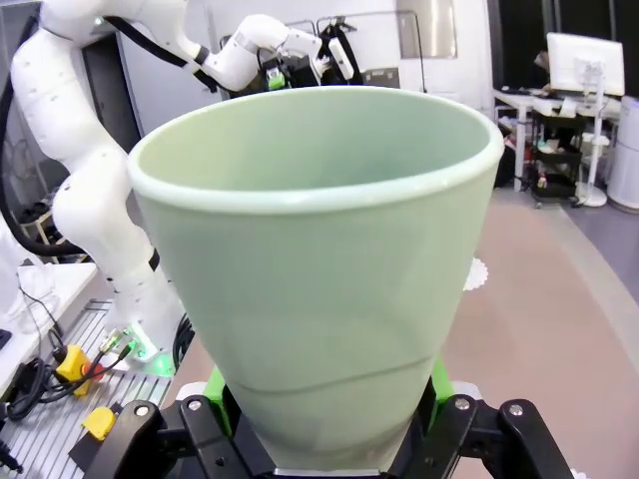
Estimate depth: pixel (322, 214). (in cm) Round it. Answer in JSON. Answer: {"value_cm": 5}
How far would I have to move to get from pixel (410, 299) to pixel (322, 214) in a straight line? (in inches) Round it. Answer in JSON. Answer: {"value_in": 1}
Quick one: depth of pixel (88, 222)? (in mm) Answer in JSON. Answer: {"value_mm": 463}
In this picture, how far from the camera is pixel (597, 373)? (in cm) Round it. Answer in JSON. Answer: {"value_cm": 32}
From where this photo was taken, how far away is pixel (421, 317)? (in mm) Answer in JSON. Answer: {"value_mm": 71}
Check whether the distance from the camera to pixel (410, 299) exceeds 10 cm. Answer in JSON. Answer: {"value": false}
